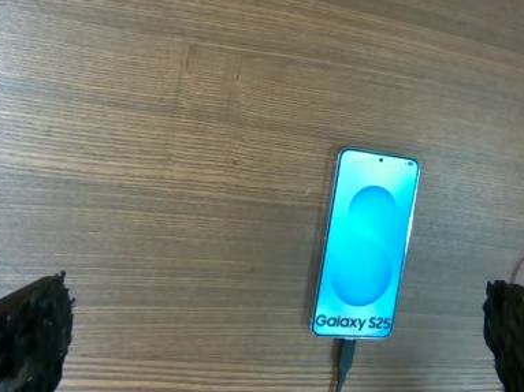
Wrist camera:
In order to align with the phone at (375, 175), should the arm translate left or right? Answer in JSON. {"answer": "right"}
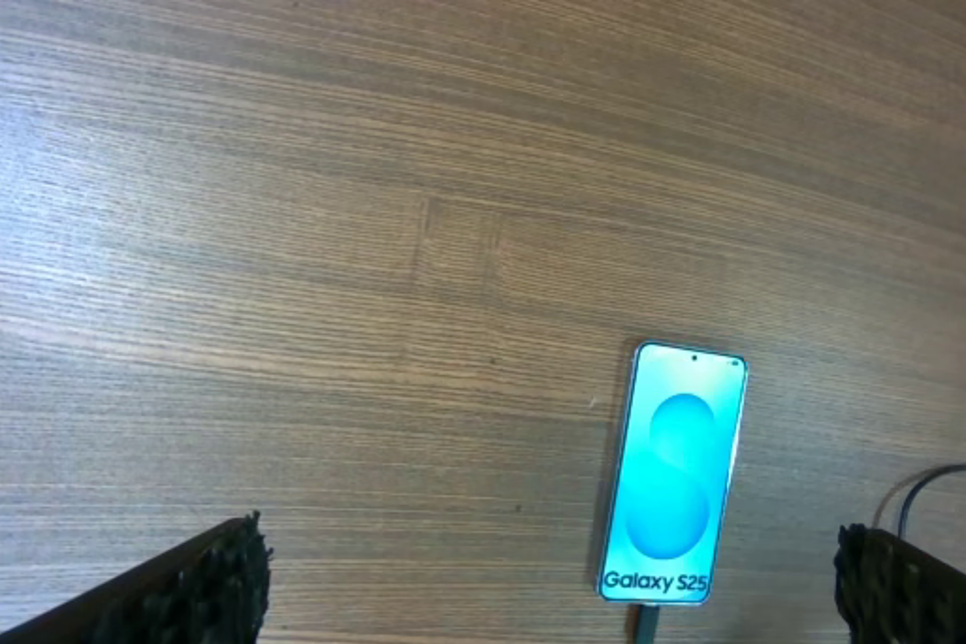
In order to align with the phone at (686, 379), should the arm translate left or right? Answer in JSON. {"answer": "right"}
